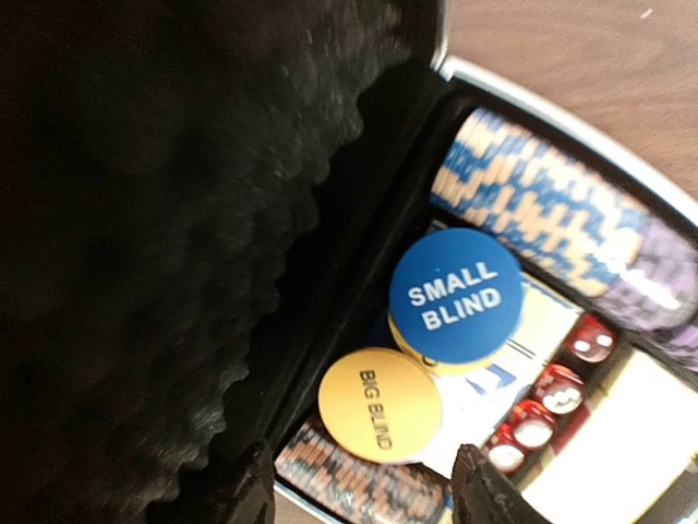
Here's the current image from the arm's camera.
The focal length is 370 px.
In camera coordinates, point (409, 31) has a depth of 9.4 cm.
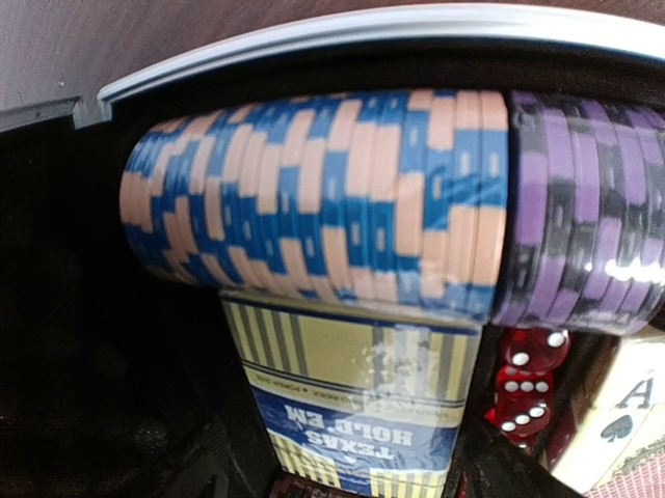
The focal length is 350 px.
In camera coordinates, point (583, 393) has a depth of 7.0 cm.
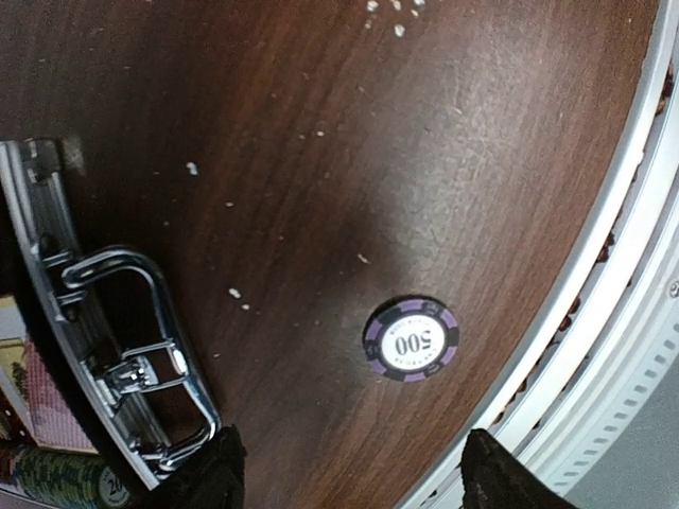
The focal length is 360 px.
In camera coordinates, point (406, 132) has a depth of 11.8 cm.
